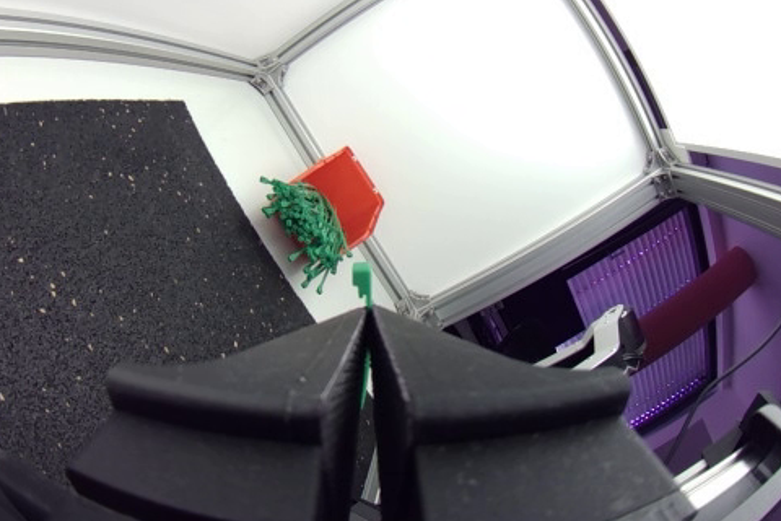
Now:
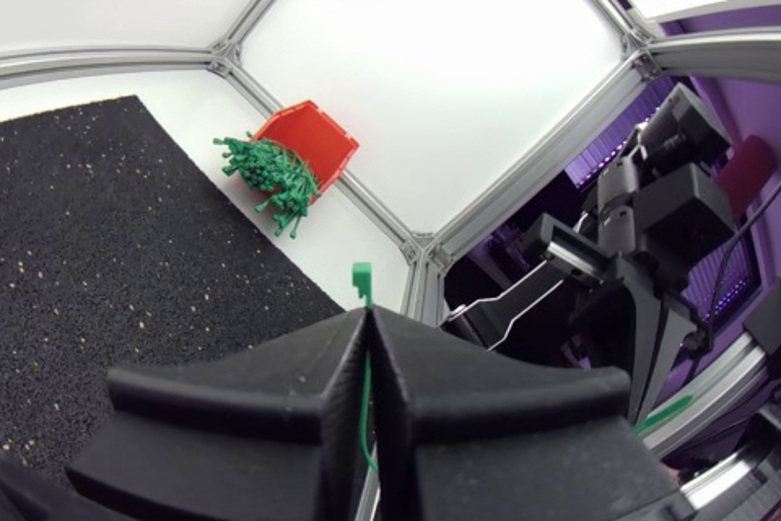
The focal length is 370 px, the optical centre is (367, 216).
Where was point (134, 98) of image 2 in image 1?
[181, 104]
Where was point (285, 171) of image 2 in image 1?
[322, 224]
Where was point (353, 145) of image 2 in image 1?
[379, 202]
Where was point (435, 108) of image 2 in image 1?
[461, 181]
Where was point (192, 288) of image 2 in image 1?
[223, 334]
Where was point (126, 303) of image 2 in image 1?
[161, 345]
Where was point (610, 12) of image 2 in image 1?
[645, 126]
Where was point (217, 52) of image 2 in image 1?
[262, 68]
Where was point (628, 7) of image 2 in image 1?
[663, 127]
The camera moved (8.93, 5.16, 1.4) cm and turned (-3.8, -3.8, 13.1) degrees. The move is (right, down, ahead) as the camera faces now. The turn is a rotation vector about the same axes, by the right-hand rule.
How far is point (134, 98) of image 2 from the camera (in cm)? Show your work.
In image 1: (181, 104)
Lens distortion: too large to triangulate
Depth by eye ≈ 48.2 cm
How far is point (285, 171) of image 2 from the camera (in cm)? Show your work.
In image 1: (322, 224)
Lens distortion: small
With the camera's turn undone = (322, 224) rotated by (3.8, 3.8, -13.1) degrees = (347, 207)
Shift in x = 347 − 285 = 62 px
Pixels from centre = 347 − 367 = -20 px
Depth = (focal length × move right − pixels from centre × move ahead) ÷ shift = (370 × 8.93 − (-20) × 1.4) ÷ 62 = (3304.1 − (-28)) ÷ 62 = 3332.1 ÷ 62 = 53.7 cm
